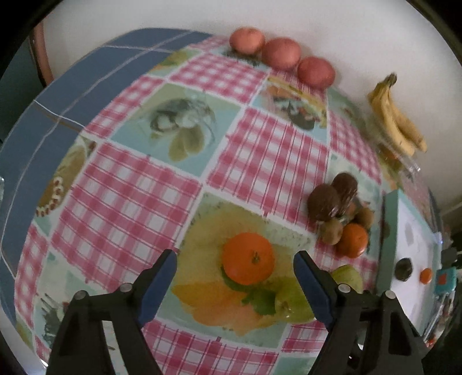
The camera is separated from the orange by 11cm.
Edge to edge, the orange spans 4cm.
